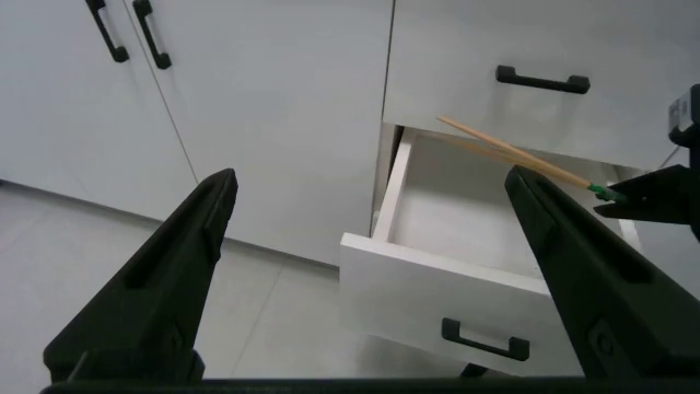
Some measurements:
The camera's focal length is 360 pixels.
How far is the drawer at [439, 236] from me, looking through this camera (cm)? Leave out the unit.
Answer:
61.1
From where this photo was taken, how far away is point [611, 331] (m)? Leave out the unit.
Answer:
0.079
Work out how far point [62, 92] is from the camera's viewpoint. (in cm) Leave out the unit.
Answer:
66.7
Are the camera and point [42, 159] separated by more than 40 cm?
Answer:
yep
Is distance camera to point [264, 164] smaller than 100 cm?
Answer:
yep
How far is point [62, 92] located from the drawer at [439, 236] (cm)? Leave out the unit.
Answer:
74.2
